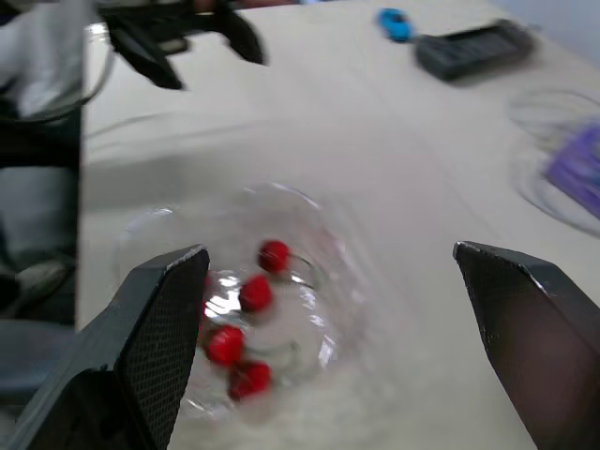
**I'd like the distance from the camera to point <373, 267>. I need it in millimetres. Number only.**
338

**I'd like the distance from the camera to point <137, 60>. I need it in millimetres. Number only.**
279

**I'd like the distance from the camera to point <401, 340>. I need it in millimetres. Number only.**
293

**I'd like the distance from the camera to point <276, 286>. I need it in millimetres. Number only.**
325

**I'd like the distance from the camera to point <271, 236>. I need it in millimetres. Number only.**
356

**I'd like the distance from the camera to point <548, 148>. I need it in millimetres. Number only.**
458

